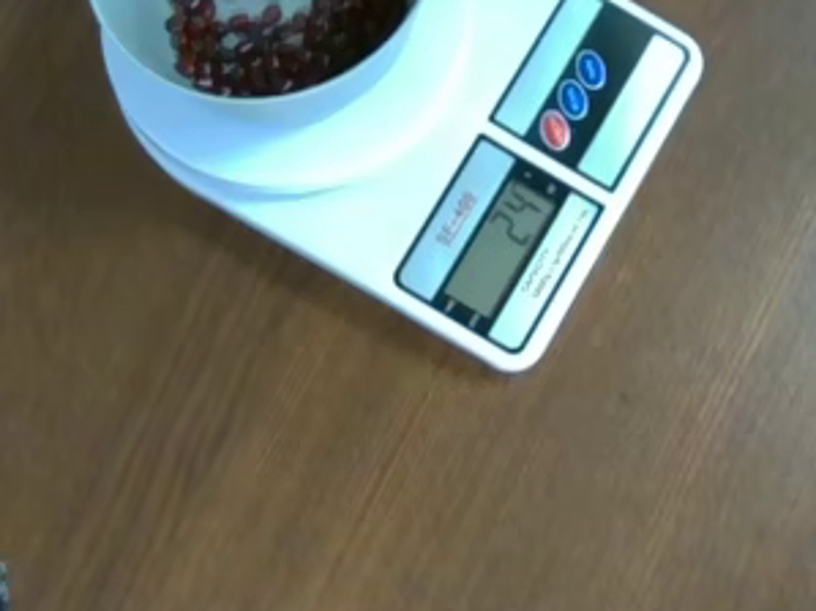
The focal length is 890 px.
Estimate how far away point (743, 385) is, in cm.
34.0
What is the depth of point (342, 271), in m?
0.334
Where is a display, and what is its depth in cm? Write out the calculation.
Position in the image: (506, 235)
Opposite edges: (467, 304), (533, 191)
Size in pixels = sqrt((533 - 467)**2 + (304 - 191)**2) = 131 px
True size ~ 5.1 cm
Distance from the camera = focal length * true size / size in pixels = 890 * 5.1 / 131 = 34.6 cm
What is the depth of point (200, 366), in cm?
35.3
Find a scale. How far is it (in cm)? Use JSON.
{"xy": [506, 126], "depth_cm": 34.3}
